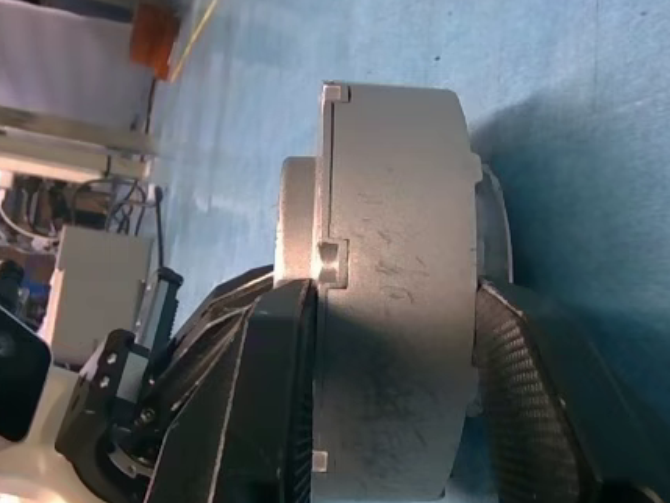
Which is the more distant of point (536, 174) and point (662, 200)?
Point (536, 174).
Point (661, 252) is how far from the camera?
About 11 centimeters.
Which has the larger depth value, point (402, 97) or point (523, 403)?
Point (402, 97).
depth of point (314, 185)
About 11 centimeters.
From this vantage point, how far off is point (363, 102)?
About 11 centimeters.
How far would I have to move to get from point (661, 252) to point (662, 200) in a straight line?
About 1 centimeter.
